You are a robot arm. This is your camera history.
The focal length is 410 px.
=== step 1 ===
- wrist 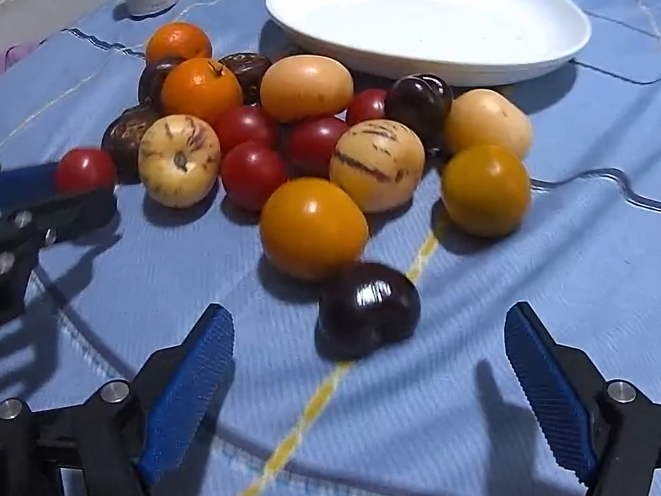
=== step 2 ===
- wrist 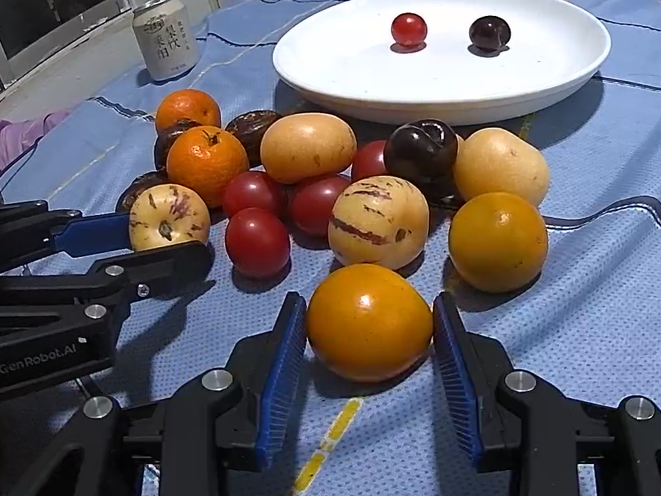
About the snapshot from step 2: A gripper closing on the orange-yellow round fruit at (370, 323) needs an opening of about 1.4 inches.
